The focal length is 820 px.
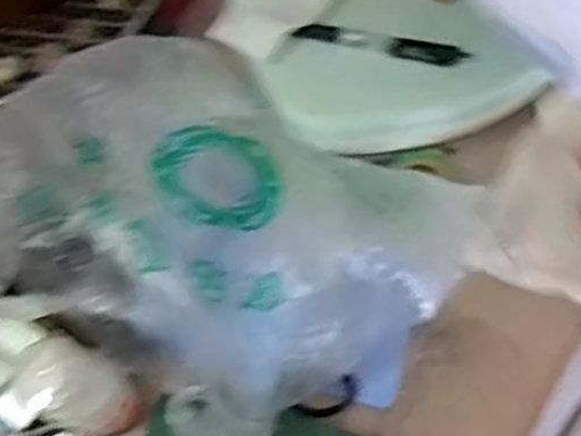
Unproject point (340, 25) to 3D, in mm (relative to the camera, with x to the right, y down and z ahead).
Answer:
(36, -137, 580)

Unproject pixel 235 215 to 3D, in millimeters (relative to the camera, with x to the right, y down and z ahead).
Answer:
(-30, -2, 455)

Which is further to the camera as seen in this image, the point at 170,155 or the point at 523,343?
the point at 523,343

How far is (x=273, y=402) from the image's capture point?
52.2 centimetres

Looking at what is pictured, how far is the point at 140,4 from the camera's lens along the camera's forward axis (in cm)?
59.7

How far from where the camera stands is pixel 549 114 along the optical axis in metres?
0.625

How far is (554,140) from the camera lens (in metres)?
0.627

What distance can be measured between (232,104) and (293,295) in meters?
0.142

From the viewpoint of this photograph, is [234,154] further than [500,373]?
No

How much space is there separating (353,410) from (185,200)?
22.3 centimetres

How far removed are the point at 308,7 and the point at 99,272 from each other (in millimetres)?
243

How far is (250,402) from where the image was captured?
52.0 cm

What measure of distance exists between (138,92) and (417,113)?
19.3cm

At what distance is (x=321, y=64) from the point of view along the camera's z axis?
57.1 centimetres

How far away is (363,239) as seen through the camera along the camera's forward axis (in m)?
0.520

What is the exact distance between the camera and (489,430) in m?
0.585

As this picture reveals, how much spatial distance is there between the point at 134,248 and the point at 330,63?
0.674 ft

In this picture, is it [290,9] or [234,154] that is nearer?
[234,154]

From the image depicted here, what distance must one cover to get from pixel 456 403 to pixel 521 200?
0.159 m

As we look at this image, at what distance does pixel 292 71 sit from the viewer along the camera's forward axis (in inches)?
22.54

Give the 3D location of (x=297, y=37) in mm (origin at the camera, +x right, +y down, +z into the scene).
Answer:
(5, -127, 575)
